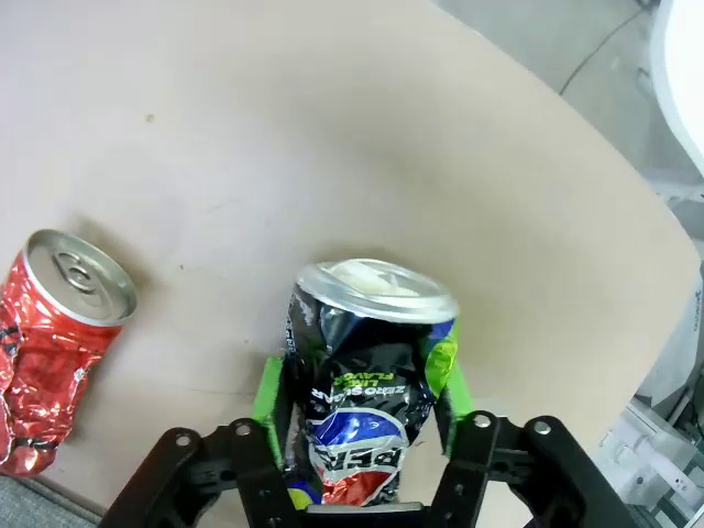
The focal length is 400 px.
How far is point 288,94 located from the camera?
140 mm

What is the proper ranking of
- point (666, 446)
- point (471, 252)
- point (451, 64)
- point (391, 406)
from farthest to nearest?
point (666, 446)
point (471, 252)
point (451, 64)
point (391, 406)

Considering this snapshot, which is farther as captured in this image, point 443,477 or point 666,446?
point 666,446

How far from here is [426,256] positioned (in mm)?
163

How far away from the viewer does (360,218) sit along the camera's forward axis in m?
0.156

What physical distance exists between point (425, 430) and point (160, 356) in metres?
0.131

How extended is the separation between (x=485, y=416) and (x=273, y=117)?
0.414 ft

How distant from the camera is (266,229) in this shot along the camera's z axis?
15.3 centimetres

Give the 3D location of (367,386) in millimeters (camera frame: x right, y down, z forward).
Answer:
(5, 34, 116)

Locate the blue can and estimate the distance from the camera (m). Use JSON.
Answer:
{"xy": [369, 364], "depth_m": 0.116}

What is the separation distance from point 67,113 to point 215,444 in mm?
146

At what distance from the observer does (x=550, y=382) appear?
18.8cm

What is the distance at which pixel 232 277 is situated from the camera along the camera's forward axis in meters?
0.156

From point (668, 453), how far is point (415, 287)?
136.6 centimetres

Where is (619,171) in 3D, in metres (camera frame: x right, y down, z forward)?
(0.132, -0.050, 0.162)

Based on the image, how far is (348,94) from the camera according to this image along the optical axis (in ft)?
0.468

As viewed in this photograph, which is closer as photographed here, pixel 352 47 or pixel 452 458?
pixel 452 458

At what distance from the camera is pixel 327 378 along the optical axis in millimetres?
116
